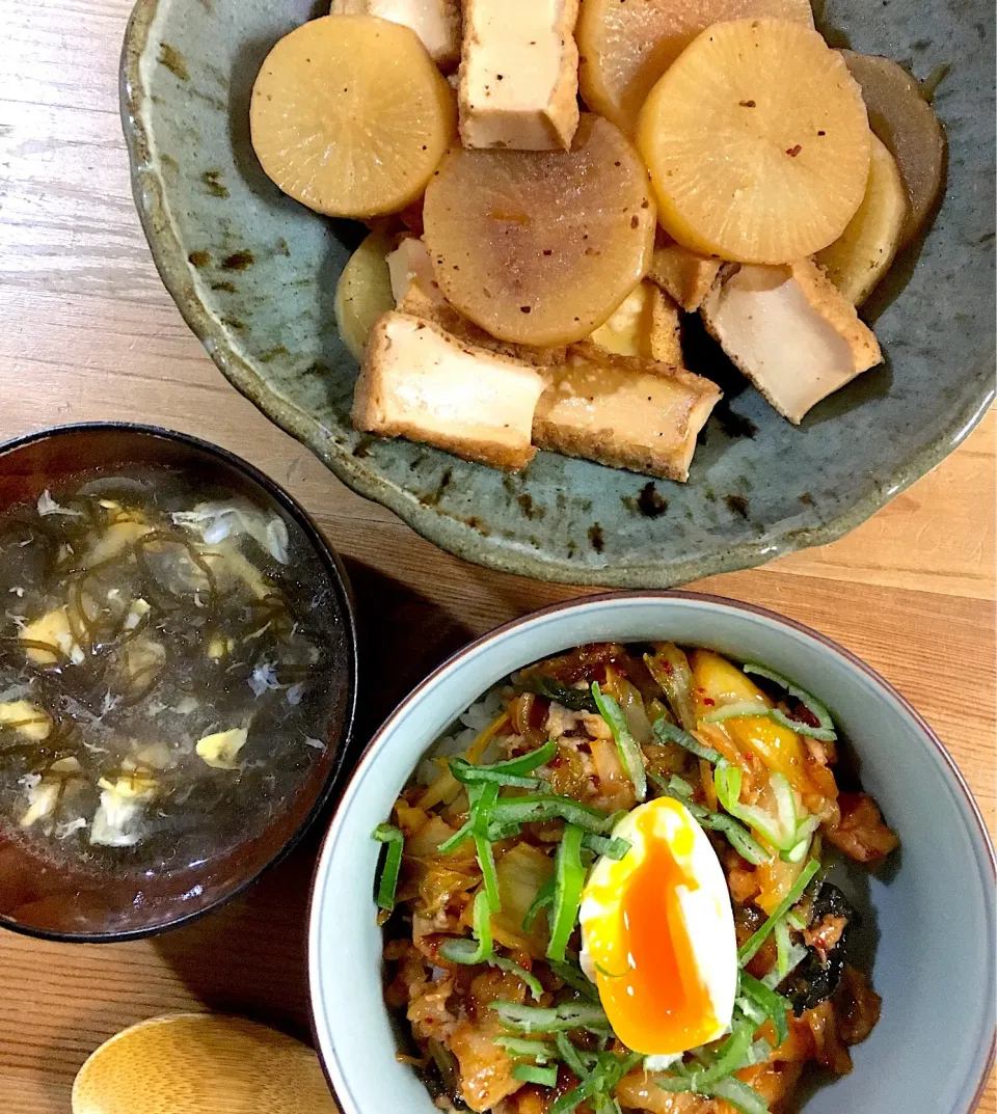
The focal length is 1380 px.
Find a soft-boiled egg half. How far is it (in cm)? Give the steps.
Position in the image: (661, 932)
Opposite edges: (652, 802), (670, 1055)
Size in pixels = √((670 - 652)² + (1055 - 802)²) = 254 px
Real size ≈ 5.4 cm
Distance = focal length × real size / size in pixels = 1380 × 5.4 / 254 = 29.3 cm
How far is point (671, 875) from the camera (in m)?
0.296
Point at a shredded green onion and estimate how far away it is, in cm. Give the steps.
Position in the image: (566, 891)
Opposite edges: (558, 960), (573, 824)
Size in pixels = √((573 - 558)² + (960 - 824)²) = 137 px
Real size ≈ 3.0 cm
Distance = focal length × real size / size in pixels = 1380 × 3.0 / 137 = 30.2 cm
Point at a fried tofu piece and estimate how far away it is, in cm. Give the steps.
Position in the image: (447, 394)
Opposite edges: (365, 360), (532, 427)
Size in pixels = √((532 - 365)² + (427 - 360)²) = 180 px
Real size ≈ 4.0 cm
Distance = focal length × real size / size in pixels = 1380 × 4.0 / 180 = 30.7 cm
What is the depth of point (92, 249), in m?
0.363
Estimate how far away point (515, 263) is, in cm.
30.9
